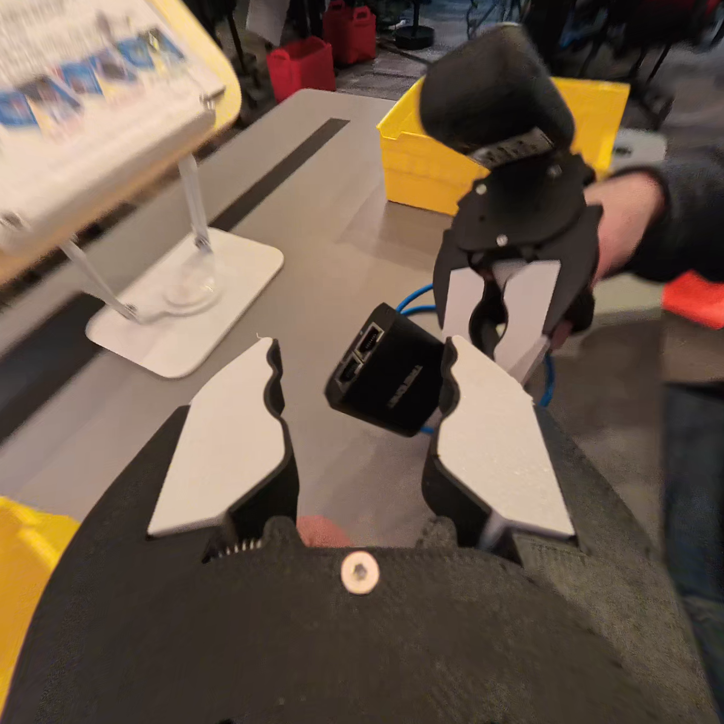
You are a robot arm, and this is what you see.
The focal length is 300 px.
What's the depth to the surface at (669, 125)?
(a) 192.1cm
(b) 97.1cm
a
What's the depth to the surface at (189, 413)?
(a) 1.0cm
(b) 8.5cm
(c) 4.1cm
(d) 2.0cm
b
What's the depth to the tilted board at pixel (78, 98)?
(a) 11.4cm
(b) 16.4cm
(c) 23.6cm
c
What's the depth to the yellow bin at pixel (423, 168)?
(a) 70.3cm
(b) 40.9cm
b
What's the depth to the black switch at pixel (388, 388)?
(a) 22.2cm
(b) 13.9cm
b
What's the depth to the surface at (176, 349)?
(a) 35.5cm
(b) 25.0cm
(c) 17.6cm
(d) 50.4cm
a
